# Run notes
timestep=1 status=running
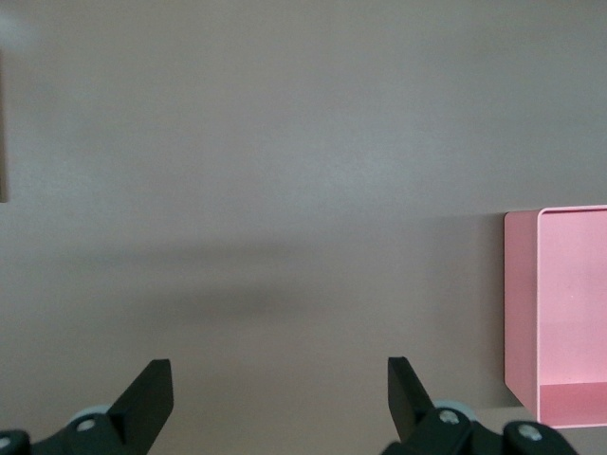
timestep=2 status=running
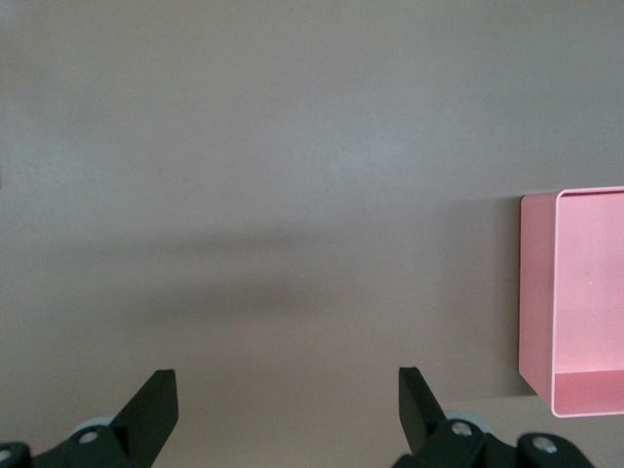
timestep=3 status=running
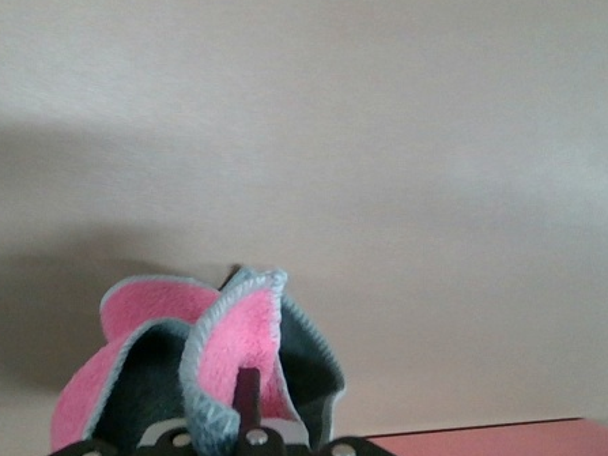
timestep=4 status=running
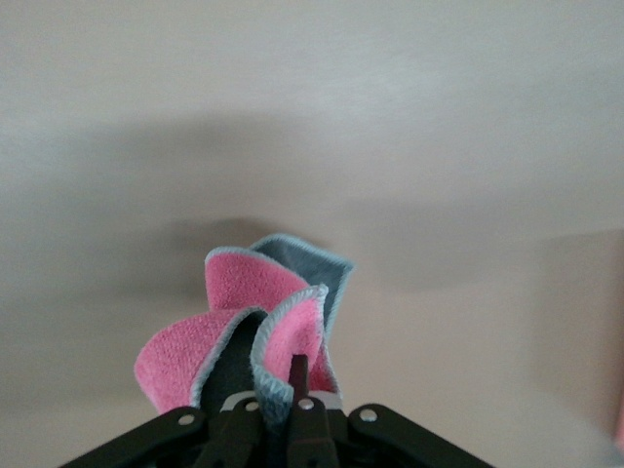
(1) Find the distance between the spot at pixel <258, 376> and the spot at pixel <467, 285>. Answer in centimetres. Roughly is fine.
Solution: 32 cm
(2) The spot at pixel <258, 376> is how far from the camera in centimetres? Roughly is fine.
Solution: 12 cm
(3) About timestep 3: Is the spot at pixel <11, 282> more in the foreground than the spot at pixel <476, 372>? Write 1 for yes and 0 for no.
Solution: 1
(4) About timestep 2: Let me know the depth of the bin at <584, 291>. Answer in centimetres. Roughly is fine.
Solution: 60 cm
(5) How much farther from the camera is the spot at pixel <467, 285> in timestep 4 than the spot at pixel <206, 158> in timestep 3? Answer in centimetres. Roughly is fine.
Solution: 11 cm
